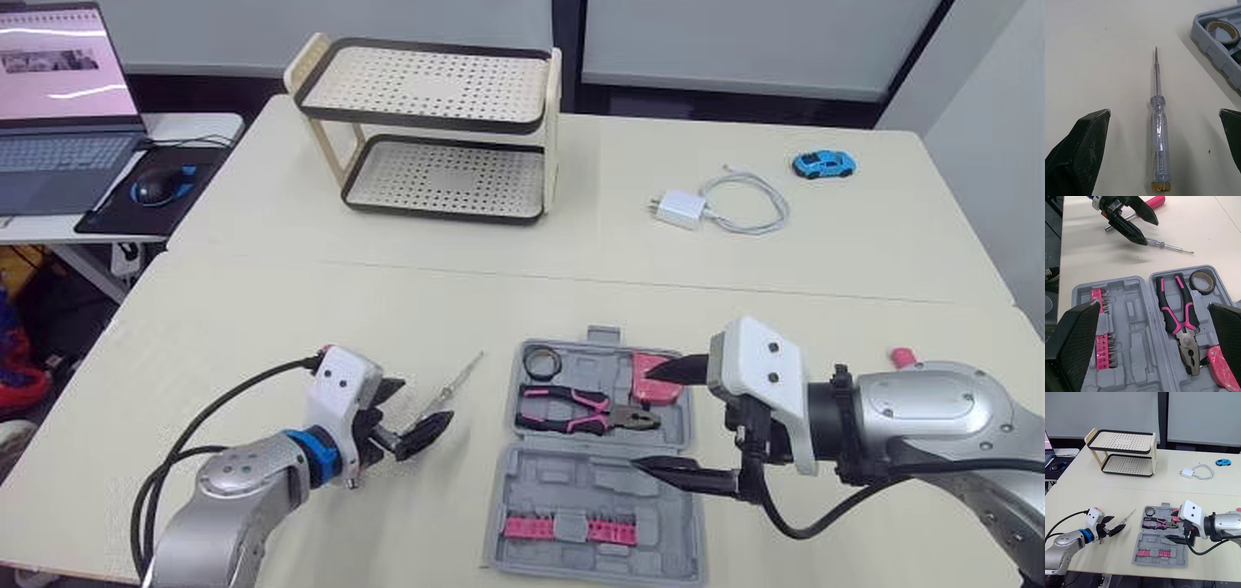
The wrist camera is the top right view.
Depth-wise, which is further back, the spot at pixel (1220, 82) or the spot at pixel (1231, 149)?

spot at pixel (1220, 82)

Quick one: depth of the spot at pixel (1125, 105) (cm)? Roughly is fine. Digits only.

13

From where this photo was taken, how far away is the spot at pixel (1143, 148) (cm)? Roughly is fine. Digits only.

12

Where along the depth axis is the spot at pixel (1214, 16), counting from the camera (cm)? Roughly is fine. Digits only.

18

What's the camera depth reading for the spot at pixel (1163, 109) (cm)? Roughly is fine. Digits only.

13

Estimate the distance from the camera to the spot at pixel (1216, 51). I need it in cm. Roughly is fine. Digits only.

15

